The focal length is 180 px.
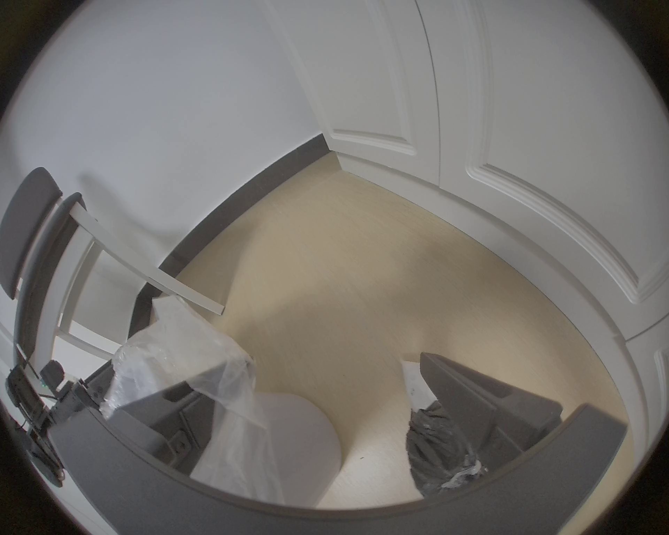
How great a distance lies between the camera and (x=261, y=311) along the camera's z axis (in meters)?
0.384

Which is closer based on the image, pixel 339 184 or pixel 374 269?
pixel 374 269

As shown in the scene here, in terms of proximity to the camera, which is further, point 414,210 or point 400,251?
point 414,210

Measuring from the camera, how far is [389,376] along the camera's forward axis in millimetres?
235

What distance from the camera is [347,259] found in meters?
0.376

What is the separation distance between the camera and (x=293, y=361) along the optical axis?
299mm

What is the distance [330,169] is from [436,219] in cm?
45.2

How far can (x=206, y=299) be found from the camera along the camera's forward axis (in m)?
0.388

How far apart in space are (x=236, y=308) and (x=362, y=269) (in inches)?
12.81

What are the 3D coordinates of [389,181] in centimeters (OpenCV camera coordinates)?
(13.7, -21.5, 41.2)

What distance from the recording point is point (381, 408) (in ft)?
0.703

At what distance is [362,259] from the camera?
1.190 feet

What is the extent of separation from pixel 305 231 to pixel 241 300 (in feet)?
0.805

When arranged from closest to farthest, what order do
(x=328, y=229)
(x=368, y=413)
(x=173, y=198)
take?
(x=368, y=413), (x=328, y=229), (x=173, y=198)

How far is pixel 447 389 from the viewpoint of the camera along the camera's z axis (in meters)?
0.064

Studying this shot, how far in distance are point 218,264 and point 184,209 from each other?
27.7 cm

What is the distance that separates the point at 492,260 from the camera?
0.260 m

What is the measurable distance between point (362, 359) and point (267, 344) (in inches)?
7.54

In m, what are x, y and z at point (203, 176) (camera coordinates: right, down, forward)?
(-0.478, -0.334, 0.524)

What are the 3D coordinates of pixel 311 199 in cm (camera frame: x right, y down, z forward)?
(-7.2, -21.8, 55.0)

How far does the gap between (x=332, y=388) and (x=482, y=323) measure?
252 millimetres

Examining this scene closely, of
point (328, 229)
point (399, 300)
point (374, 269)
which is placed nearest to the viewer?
point (399, 300)
